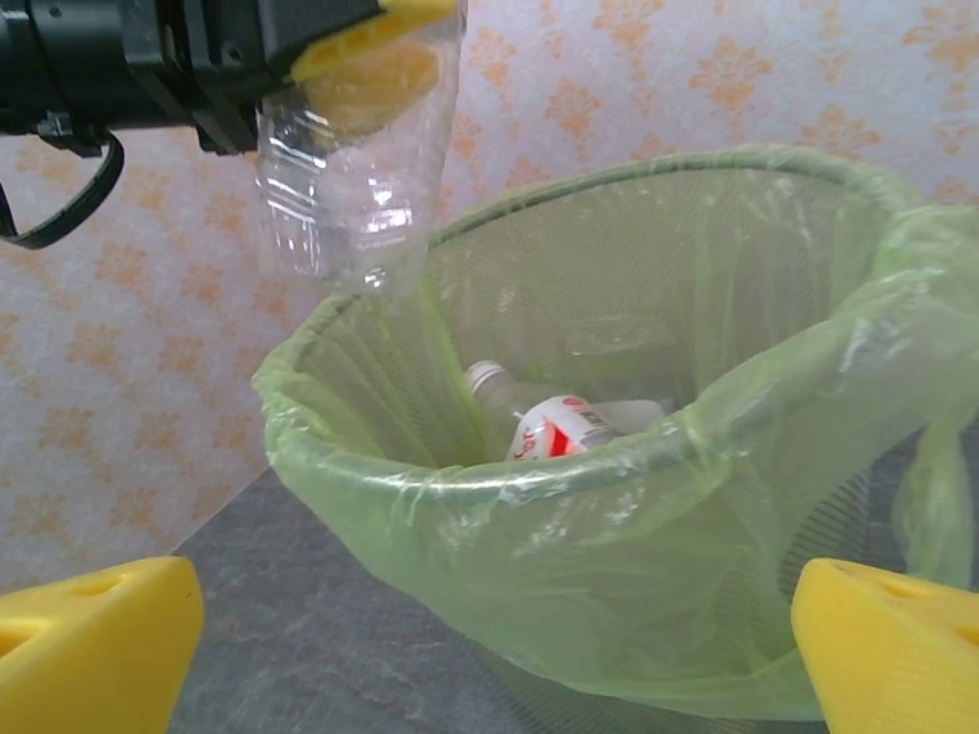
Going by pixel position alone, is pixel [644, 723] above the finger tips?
no
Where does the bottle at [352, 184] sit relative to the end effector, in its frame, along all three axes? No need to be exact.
left by 5 centimeters, up by 4 centimeters and forward by 15 centimeters
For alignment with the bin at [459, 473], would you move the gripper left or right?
left
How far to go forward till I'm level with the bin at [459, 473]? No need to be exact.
7 centimeters
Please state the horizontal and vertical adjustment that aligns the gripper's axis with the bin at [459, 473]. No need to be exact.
left by 1 centimeter and down by 3 centimeters
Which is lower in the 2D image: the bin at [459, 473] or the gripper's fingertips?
the gripper's fingertips
